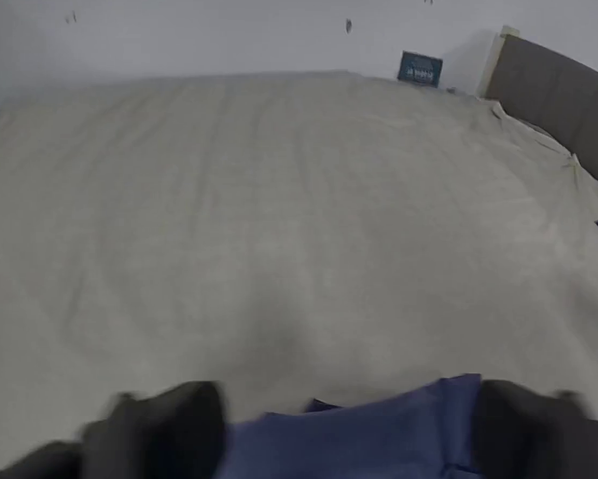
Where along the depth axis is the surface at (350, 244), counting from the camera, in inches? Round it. 14
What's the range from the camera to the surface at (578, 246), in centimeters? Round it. 38
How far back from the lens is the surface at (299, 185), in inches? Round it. 17
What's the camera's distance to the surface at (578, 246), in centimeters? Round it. 38
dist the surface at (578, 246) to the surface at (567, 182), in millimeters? 249
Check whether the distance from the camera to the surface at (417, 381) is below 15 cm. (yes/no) no
